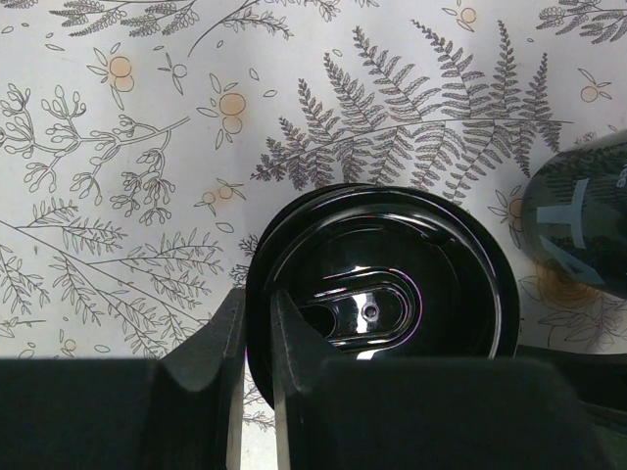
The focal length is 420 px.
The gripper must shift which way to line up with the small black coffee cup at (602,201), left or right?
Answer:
right
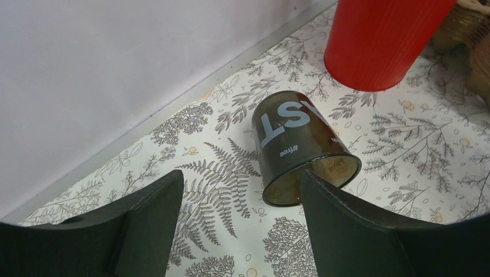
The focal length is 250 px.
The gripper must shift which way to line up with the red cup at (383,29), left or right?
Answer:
right
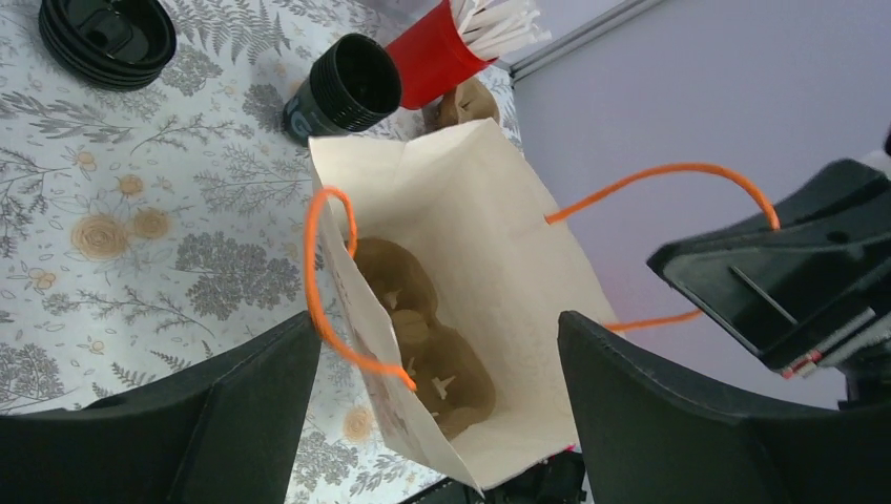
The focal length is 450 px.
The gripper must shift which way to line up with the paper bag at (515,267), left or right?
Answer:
right
